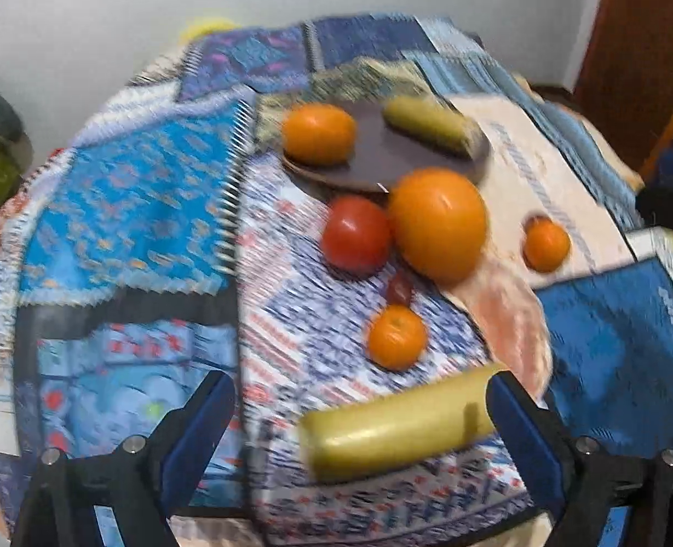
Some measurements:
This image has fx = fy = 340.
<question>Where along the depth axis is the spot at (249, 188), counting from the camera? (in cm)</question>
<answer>Relative to the camera, the spot at (249, 188) sits at a depth of 26 cm.</answer>
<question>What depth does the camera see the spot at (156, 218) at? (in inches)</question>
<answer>The spot at (156, 218) appears at a camera distance of 9 in.</answer>
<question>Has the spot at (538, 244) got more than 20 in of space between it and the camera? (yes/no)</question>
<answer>no</answer>
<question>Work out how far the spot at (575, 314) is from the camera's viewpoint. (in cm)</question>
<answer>The spot at (575, 314) is at a depth of 19 cm.</answer>
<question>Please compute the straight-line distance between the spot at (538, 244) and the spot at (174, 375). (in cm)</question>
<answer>The Euclidean distance from the spot at (538, 244) to the spot at (174, 375) measures 25 cm.</answer>
